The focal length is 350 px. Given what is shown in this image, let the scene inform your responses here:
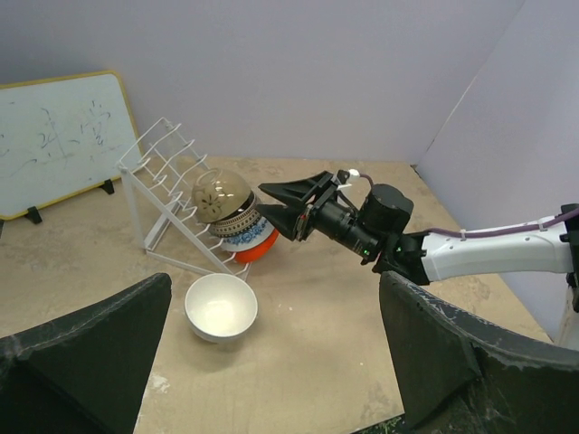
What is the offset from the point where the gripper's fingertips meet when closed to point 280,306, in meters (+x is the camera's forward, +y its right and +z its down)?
(0.534, -0.017, 0.141)

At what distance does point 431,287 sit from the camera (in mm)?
836

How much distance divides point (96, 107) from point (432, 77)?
86.5 centimetres

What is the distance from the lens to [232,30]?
0.735m

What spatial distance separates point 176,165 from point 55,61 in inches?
12.38

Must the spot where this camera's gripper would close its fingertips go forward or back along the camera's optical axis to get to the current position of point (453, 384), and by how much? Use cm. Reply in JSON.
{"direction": "back", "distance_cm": 6.9}

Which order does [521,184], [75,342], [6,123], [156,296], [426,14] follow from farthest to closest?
[521,184]
[426,14]
[6,123]
[156,296]
[75,342]

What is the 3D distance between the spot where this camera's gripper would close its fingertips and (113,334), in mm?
65

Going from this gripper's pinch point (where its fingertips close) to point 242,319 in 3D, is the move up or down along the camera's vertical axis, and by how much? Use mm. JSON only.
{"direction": "down", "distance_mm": 144}

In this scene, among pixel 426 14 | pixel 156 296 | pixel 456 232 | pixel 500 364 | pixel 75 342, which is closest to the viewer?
pixel 500 364

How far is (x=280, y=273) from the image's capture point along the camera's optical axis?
2.411 ft

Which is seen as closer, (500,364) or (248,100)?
(500,364)

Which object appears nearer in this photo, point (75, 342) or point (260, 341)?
point (75, 342)

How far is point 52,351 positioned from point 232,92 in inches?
32.94

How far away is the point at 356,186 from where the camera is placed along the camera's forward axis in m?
1.038

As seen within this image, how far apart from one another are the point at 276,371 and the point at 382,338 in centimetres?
23.3

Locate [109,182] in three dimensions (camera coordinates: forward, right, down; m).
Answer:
(0.743, -0.392, -0.081)

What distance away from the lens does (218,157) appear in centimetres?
94.2

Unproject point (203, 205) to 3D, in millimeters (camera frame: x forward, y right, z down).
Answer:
(602, -156, -25)

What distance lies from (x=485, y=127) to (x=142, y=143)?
94.5cm

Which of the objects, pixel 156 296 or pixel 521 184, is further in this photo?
pixel 521 184

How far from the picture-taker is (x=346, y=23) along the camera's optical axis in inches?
31.56

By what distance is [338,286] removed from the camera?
2.483 feet

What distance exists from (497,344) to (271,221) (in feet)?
1.732

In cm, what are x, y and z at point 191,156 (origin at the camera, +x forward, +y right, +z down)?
(91.1, -26.7, -16.4)

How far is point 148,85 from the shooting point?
763mm

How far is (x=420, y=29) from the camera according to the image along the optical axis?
0.870 metres
